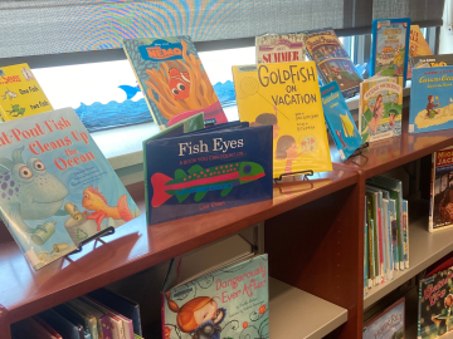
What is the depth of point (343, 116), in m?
1.31
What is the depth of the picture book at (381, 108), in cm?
150.8
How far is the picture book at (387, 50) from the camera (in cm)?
181.6
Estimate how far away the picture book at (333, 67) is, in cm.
170.7
